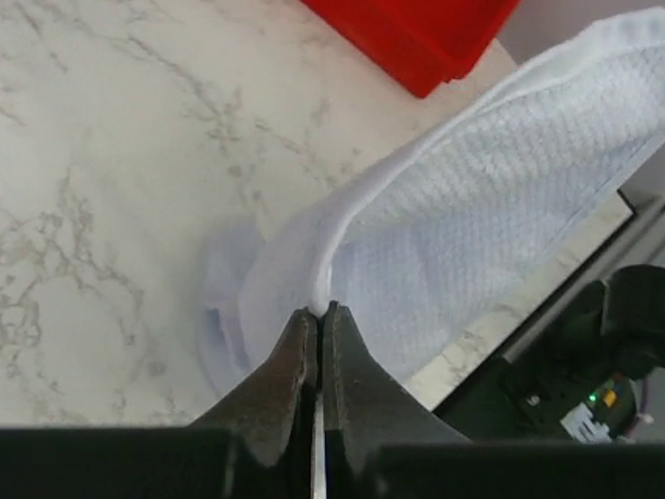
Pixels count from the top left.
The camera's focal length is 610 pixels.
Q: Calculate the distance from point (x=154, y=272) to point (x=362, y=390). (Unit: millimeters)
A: approx. 427 millimeters
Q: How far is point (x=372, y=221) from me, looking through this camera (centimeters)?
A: approx. 22.1 centimeters
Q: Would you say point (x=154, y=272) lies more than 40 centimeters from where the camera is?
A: yes
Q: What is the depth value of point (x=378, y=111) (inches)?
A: approx. 25.8 inches
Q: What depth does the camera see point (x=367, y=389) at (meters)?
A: approx. 0.094 meters
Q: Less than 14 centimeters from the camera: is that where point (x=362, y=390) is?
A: yes
